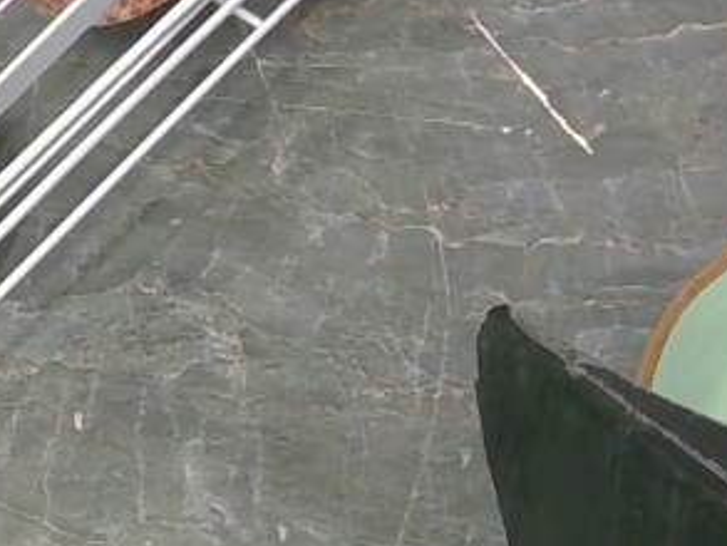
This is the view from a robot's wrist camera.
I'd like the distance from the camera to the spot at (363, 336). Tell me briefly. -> The spot at (363, 336) sits 34.1cm from the camera.
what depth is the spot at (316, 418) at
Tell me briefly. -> The depth of the spot at (316, 418) is 33.1cm.
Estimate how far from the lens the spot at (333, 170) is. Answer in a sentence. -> From where the picture was taken, the spot at (333, 170) is about 36.6cm away.
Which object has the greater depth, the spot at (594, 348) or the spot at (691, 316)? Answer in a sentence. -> Of the two, the spot at (594, 348) and the spot at (691, 316), the farther is the spot at (594, 348).
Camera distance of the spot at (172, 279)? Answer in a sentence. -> The camera sees the spot at (172, 279) at a depth of 35.1cm.
